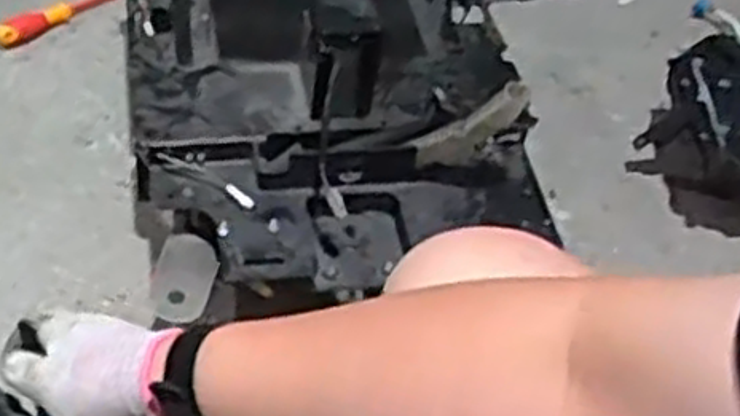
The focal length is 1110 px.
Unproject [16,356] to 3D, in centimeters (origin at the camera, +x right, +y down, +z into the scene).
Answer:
(-21.7, 9.1, 67.1)

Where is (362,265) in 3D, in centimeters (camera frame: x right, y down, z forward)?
(-0.8, 5.6, 110.1)

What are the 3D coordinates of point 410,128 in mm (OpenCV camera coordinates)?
(40, -79, 1097)

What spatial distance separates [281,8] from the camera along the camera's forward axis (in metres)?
1.203

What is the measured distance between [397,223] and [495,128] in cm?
13.4

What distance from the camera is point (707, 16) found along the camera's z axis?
1570 mm

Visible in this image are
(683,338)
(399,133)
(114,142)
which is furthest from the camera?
(114,142)

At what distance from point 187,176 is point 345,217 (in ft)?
0.529

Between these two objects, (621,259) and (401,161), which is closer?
(401,161)

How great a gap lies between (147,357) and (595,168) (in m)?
0.868

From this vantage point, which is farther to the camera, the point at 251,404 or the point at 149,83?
the point at 149,83

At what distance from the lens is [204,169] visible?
3.546 ft

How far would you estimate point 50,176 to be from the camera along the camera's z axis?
1268mm

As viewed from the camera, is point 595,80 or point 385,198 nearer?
point 385,198

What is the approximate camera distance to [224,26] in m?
1.183

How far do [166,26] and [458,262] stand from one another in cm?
68.3

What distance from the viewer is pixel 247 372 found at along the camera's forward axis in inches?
21.37

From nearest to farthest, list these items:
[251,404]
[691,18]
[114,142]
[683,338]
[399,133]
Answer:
1. [683,338]
2. [251,404]
3. [399,133]
4. [114,142]
5. [691,18]

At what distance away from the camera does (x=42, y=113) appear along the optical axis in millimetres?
1330

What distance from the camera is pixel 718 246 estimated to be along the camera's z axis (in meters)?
1.307

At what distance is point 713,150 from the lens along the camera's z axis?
1228 millimetres

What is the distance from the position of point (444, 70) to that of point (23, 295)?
0.508m

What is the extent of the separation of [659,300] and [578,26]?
1178mm
